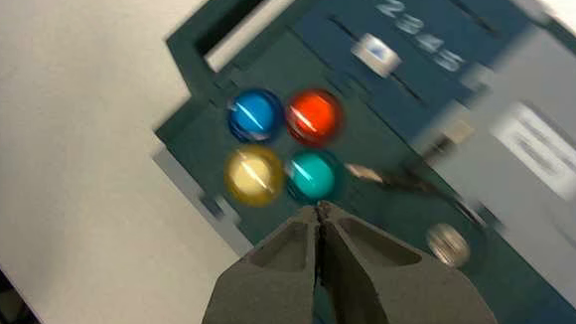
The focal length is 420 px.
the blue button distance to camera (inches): 9
